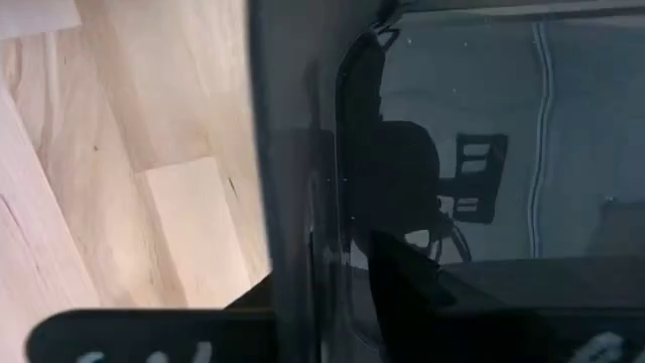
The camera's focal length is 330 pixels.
Query: Camera distance of the spot at pixel (x=617, y=76) (cm)? Just the number.
Result: 17.5
Query: please estimate depth for the spot at pixel (x=601, y=74)
Report lengths in cm. Just the number.
Result: 17.5
Query: How far off is the spot at pixel (x=541, y=267) from whoever took this picture (cm)? Just the number.
Result: 19.8
